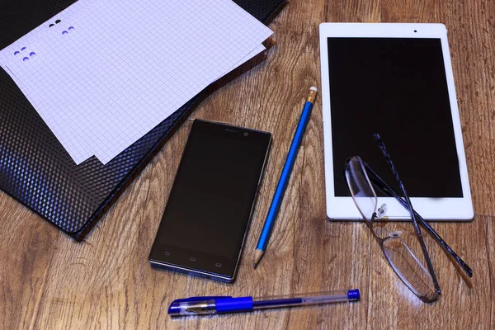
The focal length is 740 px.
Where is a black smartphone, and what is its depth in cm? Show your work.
Location: (212, 200)
Edge pixels: (187, 273), (237, 128)
Size in pixels = sqrt((237 - 187)^2 + (273 - 128)^2) = 153 px
True size: about 12.9 cm
Depth = focal length * true size / size in pixels = 740 * 12.9 / 153 = 62.4 cm
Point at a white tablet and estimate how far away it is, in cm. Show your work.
Location: (393, 110)
Edge pixels: (362, 23), (426, 218)
Size in pixels = sqrt((426 - 362)^2 + (218 - 23)^2) = 205 px
True size: about 18.1 cm
Depth = focal length * true size / size in pixels = 740 * 18.1 / 205 = 65.3 cm
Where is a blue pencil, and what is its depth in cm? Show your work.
Location: (284, 177)
Edge pixels: (254, 266), (313, 87)
Size in pixels = sqrt((313 - 254)^2 + (266 - 87)^2) = 188 px
True size: about 16.2 cm
Depth = focal length * true size / size in pixels = 740 * 16.2 / 188 = 63.8 cm
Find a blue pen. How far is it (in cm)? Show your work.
Location: (256, 302)
Edge pixels: (168, 308), (358, 295)
Size in pixels = sqrt((358 - 168)^2 + (308 - 295)^2) = 190 px
True size: about 15.3 cm
Depth = focal length * true size / size in pixels = 740 * 15.3 / 190 = 59.6 cm
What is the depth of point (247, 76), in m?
0.69
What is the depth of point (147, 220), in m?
0.63
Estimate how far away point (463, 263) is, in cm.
59.9
